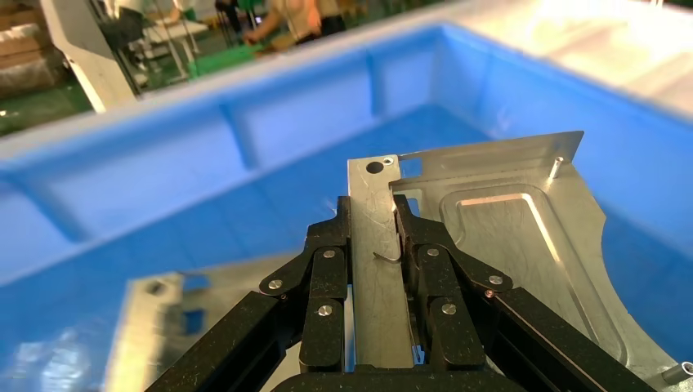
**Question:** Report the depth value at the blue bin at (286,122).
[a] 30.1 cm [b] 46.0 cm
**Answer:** a

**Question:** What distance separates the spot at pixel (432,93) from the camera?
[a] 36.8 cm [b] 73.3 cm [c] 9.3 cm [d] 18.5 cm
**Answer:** a

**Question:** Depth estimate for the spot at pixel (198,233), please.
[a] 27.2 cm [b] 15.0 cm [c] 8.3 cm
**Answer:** a

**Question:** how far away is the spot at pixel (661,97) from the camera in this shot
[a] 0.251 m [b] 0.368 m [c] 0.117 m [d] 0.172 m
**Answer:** b

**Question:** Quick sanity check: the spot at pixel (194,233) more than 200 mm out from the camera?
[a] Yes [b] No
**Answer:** a

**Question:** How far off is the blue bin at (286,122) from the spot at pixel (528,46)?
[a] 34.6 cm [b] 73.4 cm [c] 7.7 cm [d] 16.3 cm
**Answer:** a

